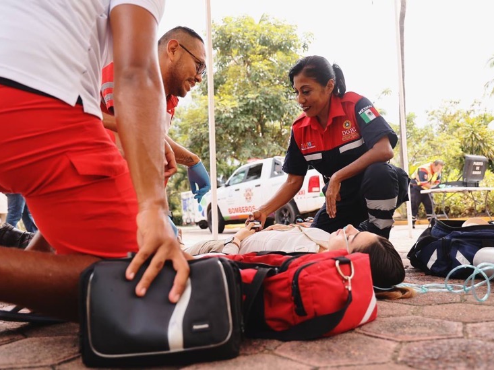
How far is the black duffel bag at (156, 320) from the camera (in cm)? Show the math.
Opposite edges: (80, 311), (241, 311)
Real size ≈ 36.4 cm
Size in the image = 241 - 80 = 161 px
Focal length ≈ 440 px
Distance from the camera = focal length × real size / size in the image = 440 × 36.4 / 161 = 99.5 cm
